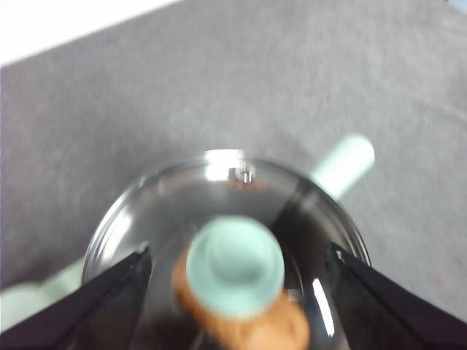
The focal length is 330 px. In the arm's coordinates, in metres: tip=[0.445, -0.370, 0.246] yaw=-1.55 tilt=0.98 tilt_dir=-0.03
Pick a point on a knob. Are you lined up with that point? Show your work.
Knob: pixel (235, 265)
Where the gripper would land if lowered straight down: (238, 276)
Offset right in the image ≈ -0.002 m
Offset up in the image ≈ 0.005 m
Image right, in the arm's axes = (cos(yaw), sin(yaw)) = (cos(-1.55), sin(-1.55)) = (0.021, -1.000)
Image up, in the arm's axes = (-sin(yaw), cos(yaw)) = (1.000, 0.021)
Move = offset right * image right + offset up * image up = -0.002 * (0.021, -1.000) + 0.005 * (1.000, 0.021) = (0.005, 0.002) m
Goal = tip + move = (0.445, -0.370) + (0.005, 0.002) = (0.450, -0.368) m
Length of the move = sqrt(0.005^2 + 0.002^2) = 0.005 m
Lined up (within 0.02 m)? 0.005 < 0.02, so yes
